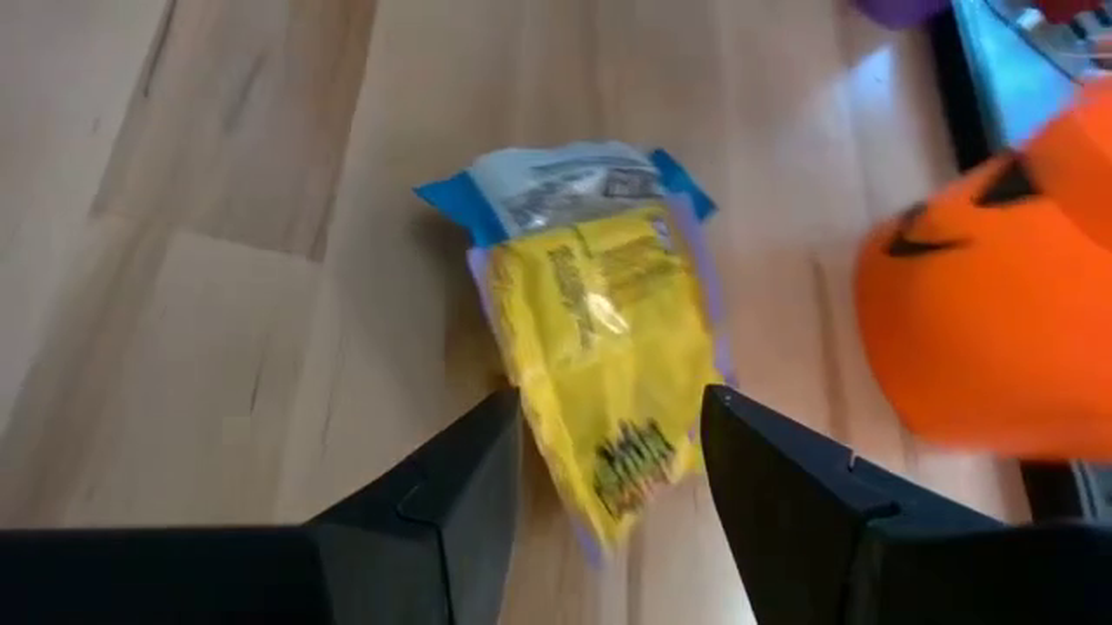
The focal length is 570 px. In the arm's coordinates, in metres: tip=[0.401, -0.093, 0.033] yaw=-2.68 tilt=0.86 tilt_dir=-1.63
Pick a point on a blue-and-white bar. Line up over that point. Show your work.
Blue-and-white bar: at (565, 174)
Spot straight below the gripper: (560, 425)
Error right in the picture ≈ -0.002 m
Error up in the picture ≈ 0.064 m
Picture right, in the arm's axes = (cos(yaw), sin(yaw)) = (cos(-2.68), sin(-2.68)) = (-0.895, -0.445)
Picture up, in the arm's axes = (-sin(yaw), cos(yaw)) = (0.445, -0.895)
Move = error right * picture right + error up * picture up = -0.002 * (-0.895, -0.445) + 0.064 * (0.445, -0.895) = (0.030, -0.056) m
New position = tip + move = (0.401, -0.093) + (0.030, -0.056) = (0.431, -0.149) m
Length of the move = sqrt(0.030^2 + (-0.056)^2) = 0.064 m
Lined up to begin with (within 0.02 m)? 0.064 >= 0.02, so no
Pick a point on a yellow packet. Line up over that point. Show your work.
Yellow packet: at (607, 355)
Spot straight below the gripper: (560, 425)
Error right in the picture ≈ 0.011 m
Error up in the picture ≈ 0.017 m
Picture right, in the arm's axes = (cos(yaw), sin(yaw)) = (cos(-2.68), sin(-2.68)) = (-0.895, -0.445)
Picture up, in the arm's axes = (-sin(yaw), cos(yaw)) = (0.445, -0.895)
Move = error right * picture right + error up * picture up = 0.011 * (-0.895, -0.445) + 0.017 * (0.445, -0.895) = (-0.002, -0.020) m
New position = tip + move = (0.401, -0.093) + (-0.002, -0.020) = (0.399, -0.113) m
Length of the move = sqrt((-0.002)^2 + (-0.020)^2) = 0.02010 m
Lined up to begin with (within 0.02 m)? 0.02010 >= 0.02, so no
